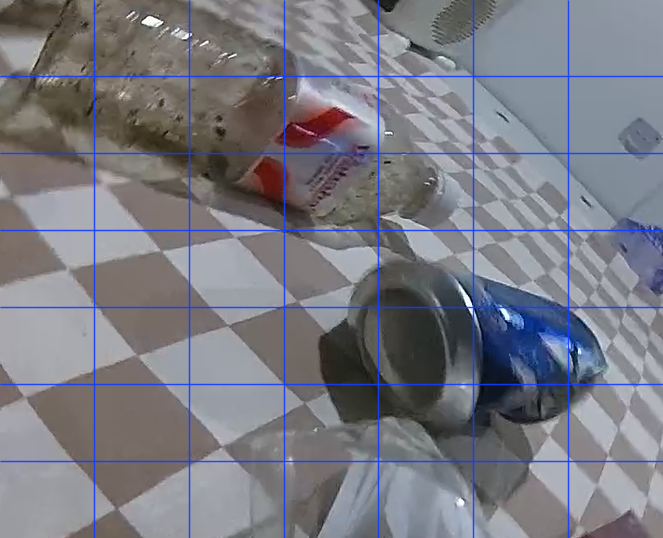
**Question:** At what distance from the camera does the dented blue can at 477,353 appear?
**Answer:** approx. 19.5 cm

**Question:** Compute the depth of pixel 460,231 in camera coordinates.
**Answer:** approx. 41.5 cm

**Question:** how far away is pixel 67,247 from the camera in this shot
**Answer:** approx. 19.5 cm

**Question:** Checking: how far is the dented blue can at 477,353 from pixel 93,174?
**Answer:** approx. 16.2 cm

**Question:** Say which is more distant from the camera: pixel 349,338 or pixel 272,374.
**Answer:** pixel 349,338

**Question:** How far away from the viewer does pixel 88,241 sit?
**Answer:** approx. 20.3 cm

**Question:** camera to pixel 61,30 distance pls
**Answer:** approx. 20.8 cm

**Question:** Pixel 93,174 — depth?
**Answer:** approx. 23.0 cm

